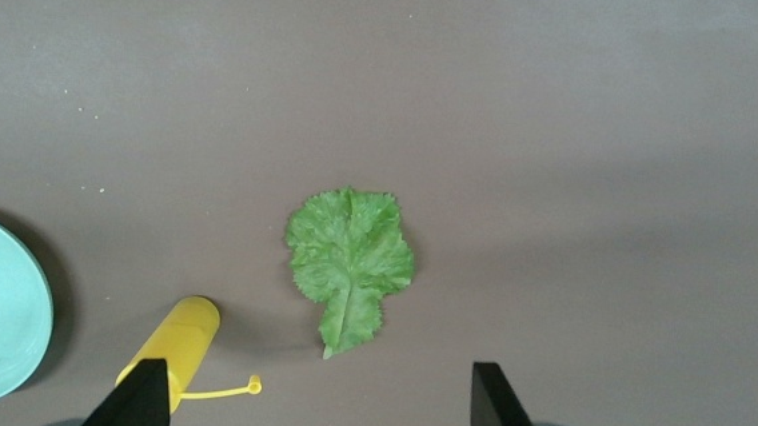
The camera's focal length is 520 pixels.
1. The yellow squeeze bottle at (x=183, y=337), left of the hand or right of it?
left
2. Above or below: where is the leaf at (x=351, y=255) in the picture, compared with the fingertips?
above
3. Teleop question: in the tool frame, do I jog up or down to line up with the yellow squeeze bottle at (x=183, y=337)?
down
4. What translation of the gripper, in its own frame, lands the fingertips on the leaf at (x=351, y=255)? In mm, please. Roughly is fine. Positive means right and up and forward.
6, -45, 325
